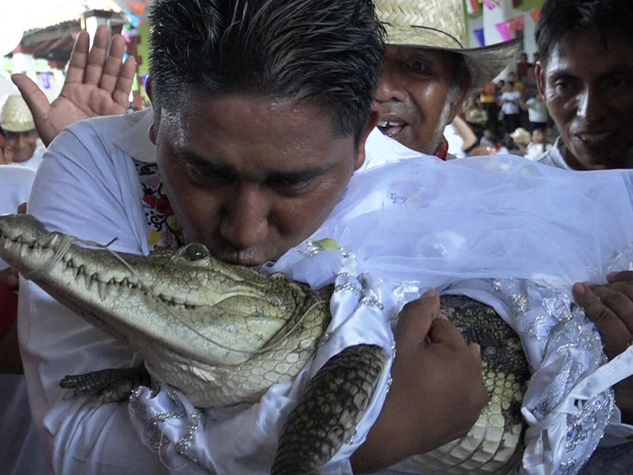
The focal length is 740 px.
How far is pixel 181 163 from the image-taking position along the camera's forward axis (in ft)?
3.46

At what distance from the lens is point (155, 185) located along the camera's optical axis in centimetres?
129

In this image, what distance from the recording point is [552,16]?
2.10 m

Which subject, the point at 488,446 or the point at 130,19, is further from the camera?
the point at 130,19

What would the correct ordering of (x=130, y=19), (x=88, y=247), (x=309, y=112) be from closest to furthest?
(x=88, y=247), (x=309, y=112), (x=130, y=19)

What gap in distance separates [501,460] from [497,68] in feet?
3.94

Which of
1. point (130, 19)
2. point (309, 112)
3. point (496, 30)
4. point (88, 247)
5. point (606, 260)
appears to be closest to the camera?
point (88, 247)

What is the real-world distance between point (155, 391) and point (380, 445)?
1.04ft

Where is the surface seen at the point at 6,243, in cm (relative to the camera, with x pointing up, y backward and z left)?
(-1, -76, 32)

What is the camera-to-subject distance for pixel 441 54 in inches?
70.8

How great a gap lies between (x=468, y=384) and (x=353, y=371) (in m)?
0.18

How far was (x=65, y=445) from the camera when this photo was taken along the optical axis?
3.50 ft

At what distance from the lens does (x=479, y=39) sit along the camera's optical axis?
1033 cm

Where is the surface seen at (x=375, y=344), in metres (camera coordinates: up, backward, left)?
(-0.14, -0.94, -0.07)

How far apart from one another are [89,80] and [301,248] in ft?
3.66

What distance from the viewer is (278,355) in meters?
0.95

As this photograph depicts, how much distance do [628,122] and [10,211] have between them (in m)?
1.65

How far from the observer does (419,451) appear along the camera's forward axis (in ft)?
3.12

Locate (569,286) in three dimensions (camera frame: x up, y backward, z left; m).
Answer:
(-0.08, -1.13, -0.39)

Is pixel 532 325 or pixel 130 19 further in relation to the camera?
pixel 130 19

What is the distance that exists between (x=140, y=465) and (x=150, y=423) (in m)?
0.10

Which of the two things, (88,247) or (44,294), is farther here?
(44,294)

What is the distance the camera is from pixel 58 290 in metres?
0.80
